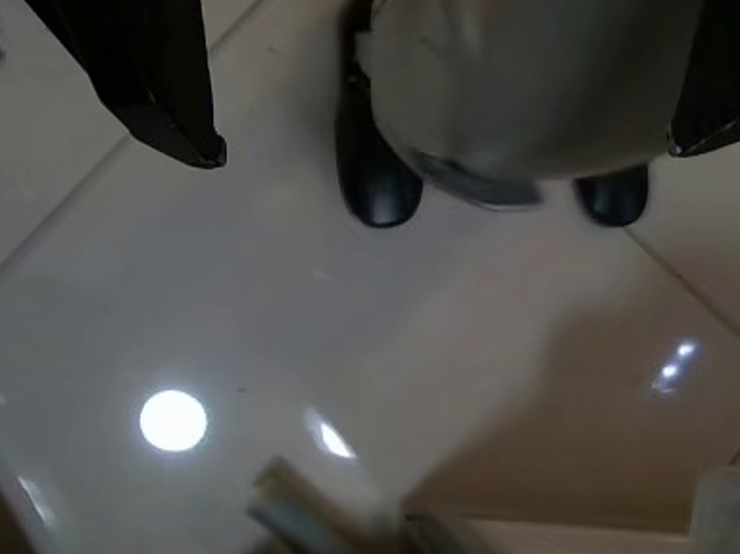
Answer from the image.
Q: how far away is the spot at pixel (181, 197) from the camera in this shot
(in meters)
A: 0.61 meters
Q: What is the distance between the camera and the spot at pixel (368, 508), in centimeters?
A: 62 centimeters
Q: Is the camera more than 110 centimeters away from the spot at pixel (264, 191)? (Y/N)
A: N
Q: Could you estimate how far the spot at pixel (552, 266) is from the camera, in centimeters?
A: 65 centimeters
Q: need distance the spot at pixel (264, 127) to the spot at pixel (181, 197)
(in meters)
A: 0.09 meters
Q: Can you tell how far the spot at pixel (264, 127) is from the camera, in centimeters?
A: 61 centimeters
